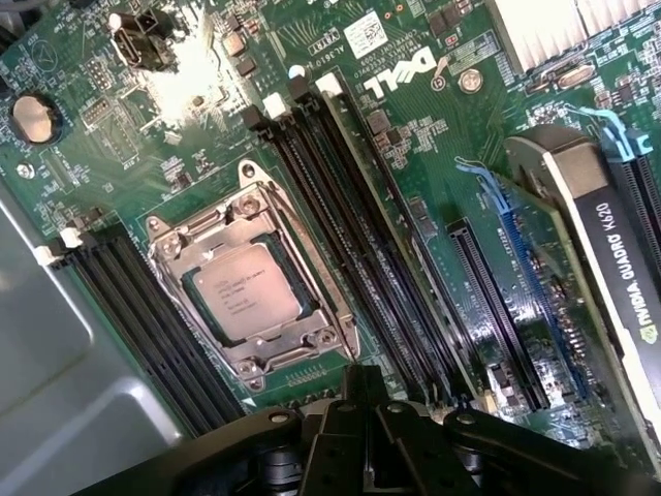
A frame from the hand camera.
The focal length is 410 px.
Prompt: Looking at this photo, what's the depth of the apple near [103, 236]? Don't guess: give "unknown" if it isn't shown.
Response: unknown

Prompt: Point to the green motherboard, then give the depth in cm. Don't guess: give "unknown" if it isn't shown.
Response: [434, 133], 15.5 cm

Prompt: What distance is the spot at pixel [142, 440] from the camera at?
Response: The depth is 21.8 cm.

